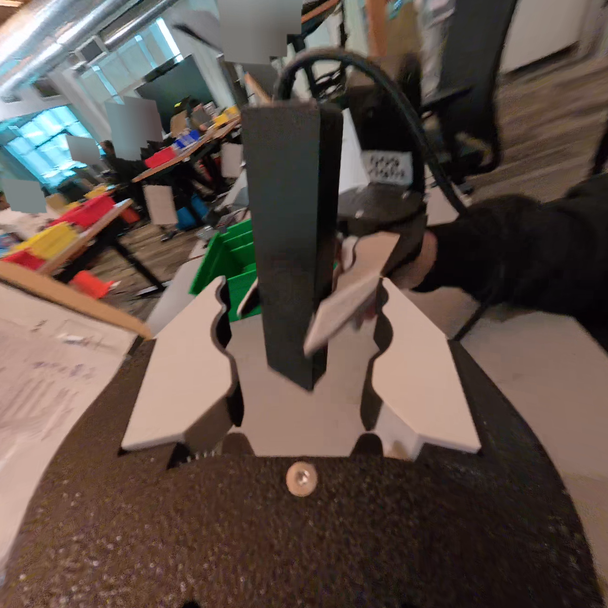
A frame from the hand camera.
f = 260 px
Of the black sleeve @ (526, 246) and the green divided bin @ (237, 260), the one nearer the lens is the black sleeve.
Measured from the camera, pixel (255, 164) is 4.8 inches away.
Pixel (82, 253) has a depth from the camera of 64.7 inches.
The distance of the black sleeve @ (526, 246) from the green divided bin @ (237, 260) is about 21.1 inches.
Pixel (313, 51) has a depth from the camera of 4.7 inches.
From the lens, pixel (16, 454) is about 10.0 inches away.
